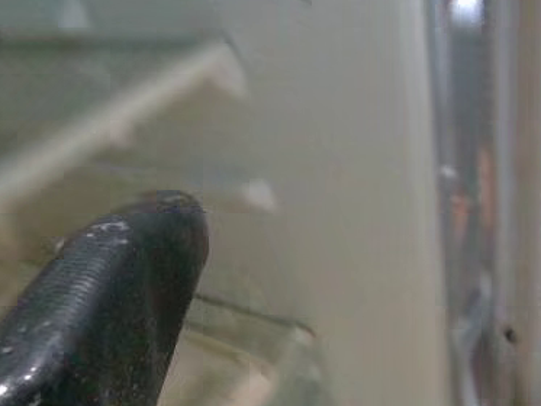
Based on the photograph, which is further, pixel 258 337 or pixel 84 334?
pixel 258 337

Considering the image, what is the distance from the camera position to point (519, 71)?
0.192 meters

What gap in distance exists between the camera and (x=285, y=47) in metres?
0.234

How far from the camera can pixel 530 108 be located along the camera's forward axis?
0.199 meters

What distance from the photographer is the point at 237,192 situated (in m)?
0.295

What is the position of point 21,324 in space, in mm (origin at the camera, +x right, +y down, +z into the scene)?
(-25, 12, 64)

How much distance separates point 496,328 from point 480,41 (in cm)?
14.1

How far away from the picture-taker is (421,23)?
0.658 ft

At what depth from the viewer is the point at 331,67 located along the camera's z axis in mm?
229

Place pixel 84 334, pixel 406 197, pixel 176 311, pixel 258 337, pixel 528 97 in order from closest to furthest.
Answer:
pixel 84 334 → pixel 176 311 → pixel 528 97 → pixel 406 197 → pixel 258 337

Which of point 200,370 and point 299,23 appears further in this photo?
point 200,370

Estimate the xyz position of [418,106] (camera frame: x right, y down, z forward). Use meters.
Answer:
(0.057, -0.037, 0.220)

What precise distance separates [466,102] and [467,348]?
0.441 feet

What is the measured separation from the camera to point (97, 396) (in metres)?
0.066

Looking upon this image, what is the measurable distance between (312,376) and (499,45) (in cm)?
22.9

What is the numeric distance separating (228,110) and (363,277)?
0.338 feet

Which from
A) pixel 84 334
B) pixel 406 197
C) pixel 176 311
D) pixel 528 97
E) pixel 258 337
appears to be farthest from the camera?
pixel 258 337

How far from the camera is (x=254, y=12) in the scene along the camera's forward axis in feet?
0.760

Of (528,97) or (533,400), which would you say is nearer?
(528,97)

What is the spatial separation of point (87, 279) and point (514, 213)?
0.199m

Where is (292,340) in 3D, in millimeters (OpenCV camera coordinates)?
(13, 75, 327)

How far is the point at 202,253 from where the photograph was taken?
0.100m

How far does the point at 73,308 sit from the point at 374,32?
0.174 meters
